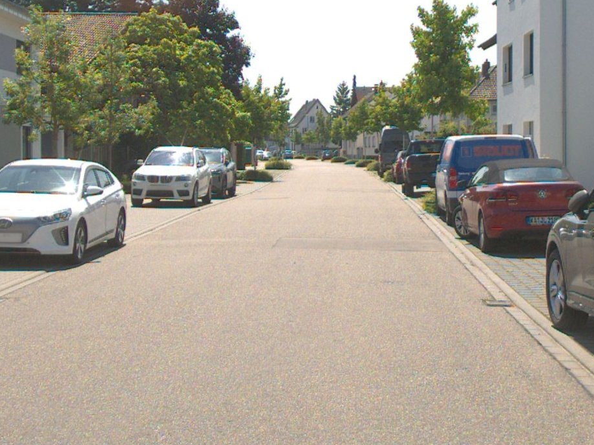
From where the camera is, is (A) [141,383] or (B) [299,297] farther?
(B) [299,297]

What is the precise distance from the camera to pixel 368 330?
959cm

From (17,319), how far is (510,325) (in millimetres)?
4860

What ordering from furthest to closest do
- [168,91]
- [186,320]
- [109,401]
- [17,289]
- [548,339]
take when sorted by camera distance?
[168,91] > [17,289] > [186,320] > [548,339] > [109,401]

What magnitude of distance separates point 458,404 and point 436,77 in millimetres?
21204

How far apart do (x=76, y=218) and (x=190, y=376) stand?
816cm

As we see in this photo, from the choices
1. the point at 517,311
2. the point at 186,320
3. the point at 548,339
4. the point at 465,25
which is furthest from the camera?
the point at 465,25

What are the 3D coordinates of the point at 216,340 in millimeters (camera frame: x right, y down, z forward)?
(-687, 956, 9019)

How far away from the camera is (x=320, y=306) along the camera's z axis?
36.4 feet

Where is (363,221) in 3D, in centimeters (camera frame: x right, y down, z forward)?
(149, -3, 2362)

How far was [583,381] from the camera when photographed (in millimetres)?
7520

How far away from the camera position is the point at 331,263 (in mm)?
15225

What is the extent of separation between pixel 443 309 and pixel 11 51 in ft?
100

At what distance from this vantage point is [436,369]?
308 inches

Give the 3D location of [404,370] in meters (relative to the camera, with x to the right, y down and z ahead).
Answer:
(0.80, 1.05, 7.84)

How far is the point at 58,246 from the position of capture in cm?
1503

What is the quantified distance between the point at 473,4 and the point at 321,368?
71.9ft

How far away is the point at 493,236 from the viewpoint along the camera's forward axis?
16.6 meters

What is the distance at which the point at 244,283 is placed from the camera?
42.5ft

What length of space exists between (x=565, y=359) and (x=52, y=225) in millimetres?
8741

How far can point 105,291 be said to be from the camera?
12.6 metres

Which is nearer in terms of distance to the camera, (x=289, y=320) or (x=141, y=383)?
(x=141, y=383)

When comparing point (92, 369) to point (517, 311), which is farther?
point (517, 311)
